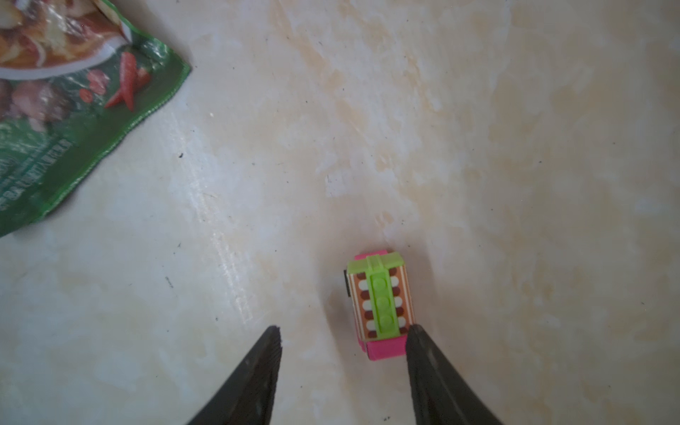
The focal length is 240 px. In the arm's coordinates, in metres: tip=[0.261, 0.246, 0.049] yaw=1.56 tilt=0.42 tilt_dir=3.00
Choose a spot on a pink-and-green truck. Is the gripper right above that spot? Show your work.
Pink-and-green truck: at (380, 305)
Spot straight below the gripper: (336, 295)
Gap right in the picture: about 0.017 m
Gap up in the picture: about 0.009 m, after correcting for the viewing angle (in raw pixels, the point is below the landing spot)
Picture right, in the arm's axes = (cos(yaw), sin(yaw)) = (cos(1.56), sin(1.56)) = (0.011, 1.000)
Picture up, in the arm's axes = (-sin(yaw), cos(yaw)) = (-1.000, 0.011)
Move = gap right * picture right + gap up * picture up = 0.017 * (0.011, 1.000) + 0.009 * (-1.000, 0.011) = (-0.009, 0.017) m
New position = tip + move = (0.261, 0.246) + (-0.009, 0.017) = (0.252, 0.263) m
Distance to move = sqrt((-0.009)^2 + 0.017^2) = 0.019 m
Lined up (within 0.02 m)? 0.019 < 0.02, so yes
